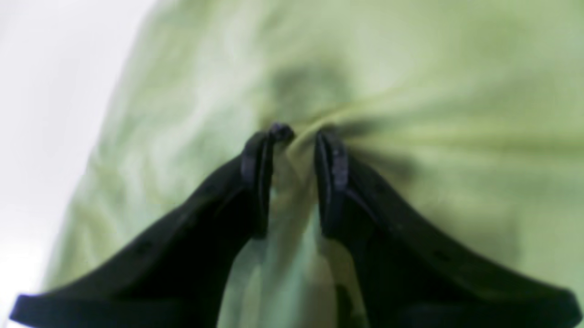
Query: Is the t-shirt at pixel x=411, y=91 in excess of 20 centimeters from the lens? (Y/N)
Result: N
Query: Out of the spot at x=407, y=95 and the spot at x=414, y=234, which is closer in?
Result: The spot at x=414, y=234 is in front.
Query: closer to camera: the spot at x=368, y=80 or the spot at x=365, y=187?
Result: The spot at x=365, y=187 is nearer.
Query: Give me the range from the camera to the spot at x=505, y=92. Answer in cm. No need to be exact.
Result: It's roughly 9 centimeters from the lens.
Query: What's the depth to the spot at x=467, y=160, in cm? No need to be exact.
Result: Close to 10 centimeters.
